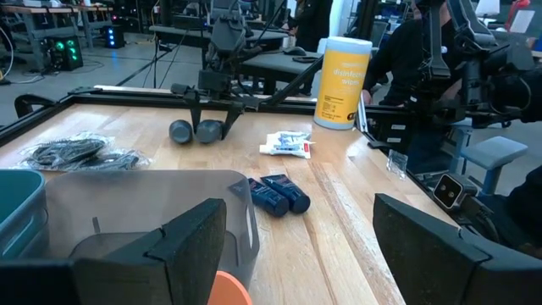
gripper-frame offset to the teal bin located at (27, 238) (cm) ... 22.4 to the left, then 9.3 down, then 10.0 forward
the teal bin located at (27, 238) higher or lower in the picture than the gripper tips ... lower
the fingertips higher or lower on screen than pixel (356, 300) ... higher
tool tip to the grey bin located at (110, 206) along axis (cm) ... 16.9
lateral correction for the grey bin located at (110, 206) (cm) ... 19.2 to the left
